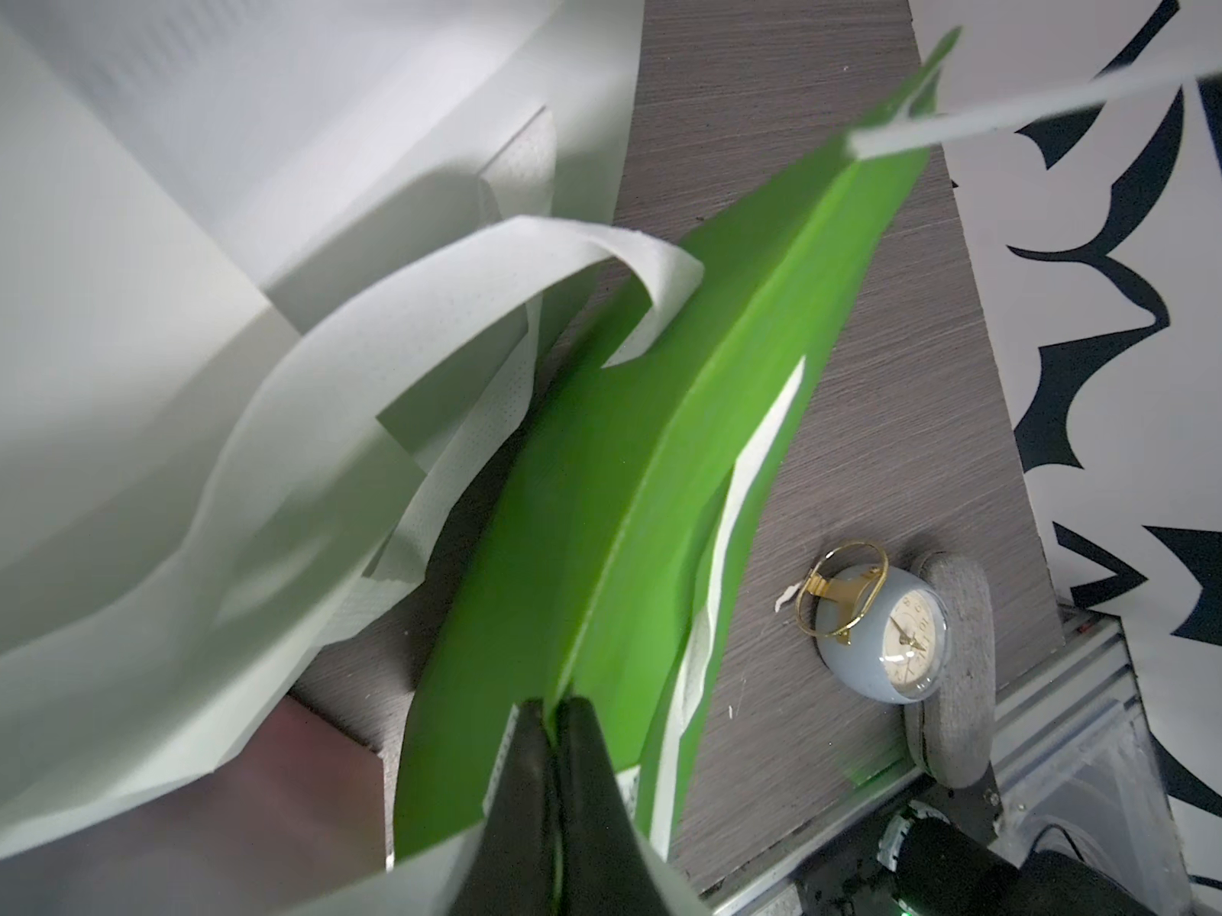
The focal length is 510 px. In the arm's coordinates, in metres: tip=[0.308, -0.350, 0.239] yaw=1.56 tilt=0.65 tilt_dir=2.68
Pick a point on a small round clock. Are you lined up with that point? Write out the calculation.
Small round clock: at (877, 627)
Going straight down, the gripper lands at: (547, 730)
Gap right in the image: about 0.290 m
Gap up in the image: about -0.040 m (as if seen from straight overhead; perspective puts the point's pixel above the landing spot)
Image right, in the arm's axes = (cos(yaw), sin(yaw)) = (cos(1.56), sin(1.56)) = (0.011, 1.000)
Image up, in the arm's axes = (-sin(yaw), cos(yaw)) = (-1.000, 0.011)
Move = gap right * image right + gap up * image up = 0.290 * (0.011, 1.000) + (-0.040) * (-1.000, 0.011) = (0.043, 0.290) m
Goal = tip + move = (0.308, -0.350) + (0.043, 0.290) = (0.351, -0.060) m
Distance to move = sqrt(0.043^2 + 0.290^2) = 0.293 m
Lined up (within 0.02 m)? 0.293 >= 0.02, so no
